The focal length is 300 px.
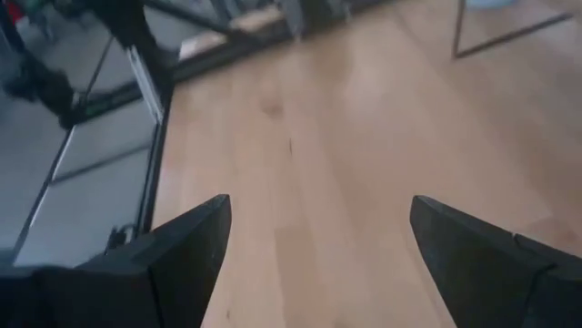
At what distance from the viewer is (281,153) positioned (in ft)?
1.438

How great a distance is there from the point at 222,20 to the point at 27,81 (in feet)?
1.359

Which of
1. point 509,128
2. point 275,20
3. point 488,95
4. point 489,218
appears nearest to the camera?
point 489,218

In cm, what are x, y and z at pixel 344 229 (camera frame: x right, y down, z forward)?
(6.3, 7.5, 33.8)

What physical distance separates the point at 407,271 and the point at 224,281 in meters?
0.205

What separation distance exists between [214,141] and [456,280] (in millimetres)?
465

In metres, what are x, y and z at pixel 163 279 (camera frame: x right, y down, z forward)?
(-0.029, 0.026, 0.067)

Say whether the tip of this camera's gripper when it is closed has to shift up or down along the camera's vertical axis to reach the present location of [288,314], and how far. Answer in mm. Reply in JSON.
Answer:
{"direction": "down", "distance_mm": 136}

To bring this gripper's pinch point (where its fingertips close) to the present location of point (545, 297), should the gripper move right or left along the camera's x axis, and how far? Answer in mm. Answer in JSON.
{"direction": "right", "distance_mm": 39}

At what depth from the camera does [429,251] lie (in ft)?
0.308

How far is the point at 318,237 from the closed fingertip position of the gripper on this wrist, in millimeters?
244

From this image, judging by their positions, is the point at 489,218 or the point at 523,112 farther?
the point at 523,112

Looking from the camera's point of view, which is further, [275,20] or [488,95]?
[275,20]

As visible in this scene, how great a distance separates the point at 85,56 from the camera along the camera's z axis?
3.337 metres

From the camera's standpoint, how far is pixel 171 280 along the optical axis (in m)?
0.071

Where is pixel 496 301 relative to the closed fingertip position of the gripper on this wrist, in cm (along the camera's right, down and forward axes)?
(3.8, 1.3, -4.1)

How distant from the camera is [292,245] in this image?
347mm

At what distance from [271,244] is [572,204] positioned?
1.015 ft

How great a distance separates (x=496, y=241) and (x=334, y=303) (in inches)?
10.08

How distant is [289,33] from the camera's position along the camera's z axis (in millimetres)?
613

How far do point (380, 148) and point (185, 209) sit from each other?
0.952 ft

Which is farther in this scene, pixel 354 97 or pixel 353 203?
pixel 354 97

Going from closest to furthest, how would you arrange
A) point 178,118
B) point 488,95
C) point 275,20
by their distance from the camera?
point 488,95
point 178,118
point 275,20

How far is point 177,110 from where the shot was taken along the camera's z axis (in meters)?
0.600

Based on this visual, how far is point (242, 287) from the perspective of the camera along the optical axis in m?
0.335

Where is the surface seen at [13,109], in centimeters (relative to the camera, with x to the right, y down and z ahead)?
(-290.1, -56.7, 305.8)

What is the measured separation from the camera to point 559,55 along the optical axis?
0.385m
